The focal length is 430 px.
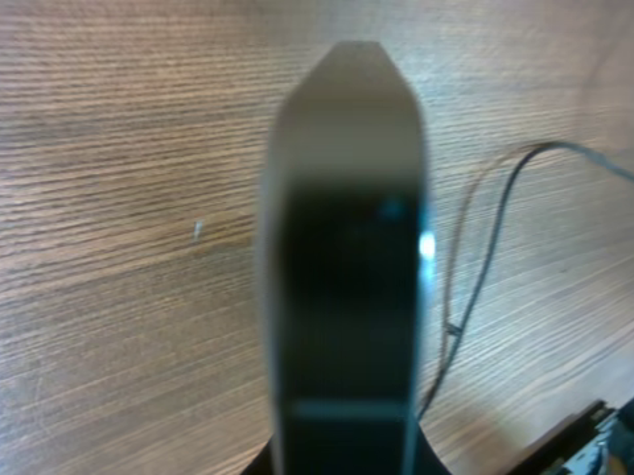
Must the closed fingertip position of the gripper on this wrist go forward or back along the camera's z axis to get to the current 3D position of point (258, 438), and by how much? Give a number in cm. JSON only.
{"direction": "back", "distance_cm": 3.1}

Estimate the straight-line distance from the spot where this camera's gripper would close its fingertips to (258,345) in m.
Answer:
0.129

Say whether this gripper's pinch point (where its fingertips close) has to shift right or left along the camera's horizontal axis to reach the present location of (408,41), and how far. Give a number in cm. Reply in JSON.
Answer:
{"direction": "right", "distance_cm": 3.6}

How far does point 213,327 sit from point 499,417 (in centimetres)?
31.0

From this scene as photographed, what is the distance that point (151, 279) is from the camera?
0.589 ft

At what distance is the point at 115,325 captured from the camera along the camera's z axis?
0.179 metres

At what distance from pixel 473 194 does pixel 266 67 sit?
0.150 meters

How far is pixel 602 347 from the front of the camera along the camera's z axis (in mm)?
454

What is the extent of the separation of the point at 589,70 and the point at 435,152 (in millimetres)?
143

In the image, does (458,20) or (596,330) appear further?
(596,330)

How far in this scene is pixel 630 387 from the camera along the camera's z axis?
561mm

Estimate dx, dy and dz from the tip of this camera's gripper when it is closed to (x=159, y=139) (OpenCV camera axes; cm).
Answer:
(-6.5, -7.0, 6.8)

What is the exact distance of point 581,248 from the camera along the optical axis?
351mm

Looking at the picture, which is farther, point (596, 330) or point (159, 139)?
point (596, 330)

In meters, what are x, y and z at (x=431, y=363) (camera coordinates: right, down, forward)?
(0.081, 0.089, 0.297)

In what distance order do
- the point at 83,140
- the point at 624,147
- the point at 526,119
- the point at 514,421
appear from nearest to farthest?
the point at 83,140 < the point at 526,119 < the point at 624,147 < the point at 514,421

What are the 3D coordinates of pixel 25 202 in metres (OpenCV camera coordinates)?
(-0.096, -0.012, 0.150)

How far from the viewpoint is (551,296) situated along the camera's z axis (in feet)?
1.157

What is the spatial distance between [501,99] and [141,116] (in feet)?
0.633

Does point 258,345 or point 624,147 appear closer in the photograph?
point 258,345

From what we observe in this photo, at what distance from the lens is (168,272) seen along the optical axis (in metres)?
0.182

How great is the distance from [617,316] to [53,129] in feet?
1.732

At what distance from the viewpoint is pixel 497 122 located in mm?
246

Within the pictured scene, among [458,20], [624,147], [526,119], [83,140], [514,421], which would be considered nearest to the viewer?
[83,140]

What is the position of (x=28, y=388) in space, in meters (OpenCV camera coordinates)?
(-0.110, 0.058, 0.172)

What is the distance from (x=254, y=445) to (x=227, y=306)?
0.468ft

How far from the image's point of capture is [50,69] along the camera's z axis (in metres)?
0.141
